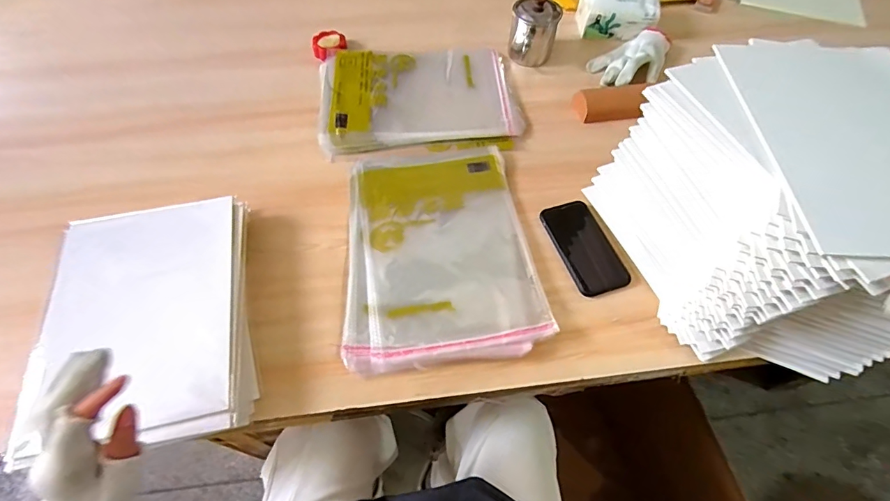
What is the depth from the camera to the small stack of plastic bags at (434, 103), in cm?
77.5
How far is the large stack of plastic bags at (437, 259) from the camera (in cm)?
62.5
